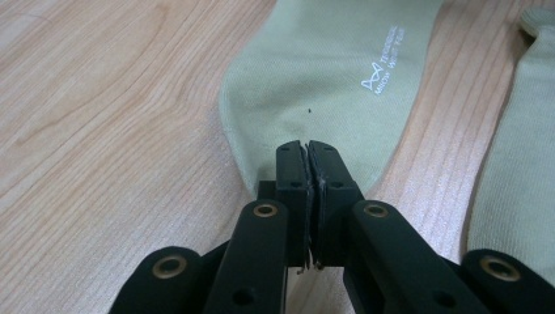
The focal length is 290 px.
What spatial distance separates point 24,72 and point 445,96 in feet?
0.667

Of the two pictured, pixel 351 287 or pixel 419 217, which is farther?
pixel 419 217

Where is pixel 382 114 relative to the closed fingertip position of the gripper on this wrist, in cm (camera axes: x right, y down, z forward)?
(3.3, -2.5, 0.1)

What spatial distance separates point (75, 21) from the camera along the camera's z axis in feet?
0.505

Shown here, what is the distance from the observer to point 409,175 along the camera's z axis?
4.47 inches

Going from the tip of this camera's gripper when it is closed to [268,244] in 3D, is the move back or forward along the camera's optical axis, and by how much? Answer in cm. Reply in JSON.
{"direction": "back", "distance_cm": 5.5}

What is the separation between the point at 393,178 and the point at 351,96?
0.037 meters

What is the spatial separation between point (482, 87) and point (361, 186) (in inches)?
3.28

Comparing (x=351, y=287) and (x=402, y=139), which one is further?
(x=402, y=139)

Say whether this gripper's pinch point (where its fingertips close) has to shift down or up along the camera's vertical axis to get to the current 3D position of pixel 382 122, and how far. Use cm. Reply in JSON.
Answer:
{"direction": "up", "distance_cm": 2.1}

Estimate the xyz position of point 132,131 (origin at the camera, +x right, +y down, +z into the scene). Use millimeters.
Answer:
(-64, -11, 125)

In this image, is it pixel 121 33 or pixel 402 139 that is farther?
pixel 121 33

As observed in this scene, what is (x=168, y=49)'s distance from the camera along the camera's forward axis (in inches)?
5.67

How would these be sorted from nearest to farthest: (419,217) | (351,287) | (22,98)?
(351,287) → (419,217) → (22,98)

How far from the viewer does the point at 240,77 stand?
0.102m

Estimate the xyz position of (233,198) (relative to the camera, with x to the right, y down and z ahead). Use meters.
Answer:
(-0.017, 0.016, 0.112)

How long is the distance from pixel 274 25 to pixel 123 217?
10.4 cm

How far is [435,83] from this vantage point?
0.431 feet

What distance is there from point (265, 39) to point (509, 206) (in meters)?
0.117

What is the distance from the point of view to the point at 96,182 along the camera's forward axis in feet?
0.379

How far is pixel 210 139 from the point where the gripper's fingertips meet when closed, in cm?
4.2

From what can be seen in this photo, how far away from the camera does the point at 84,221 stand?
10.9 centimetres

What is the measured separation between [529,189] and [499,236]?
0.080 feet

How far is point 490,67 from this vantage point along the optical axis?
13.4cm

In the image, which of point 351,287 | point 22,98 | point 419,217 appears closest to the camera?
point 351,287

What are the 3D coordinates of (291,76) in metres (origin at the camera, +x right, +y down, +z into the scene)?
(0.005, -0.030, 0.106)

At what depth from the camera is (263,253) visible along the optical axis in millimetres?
56
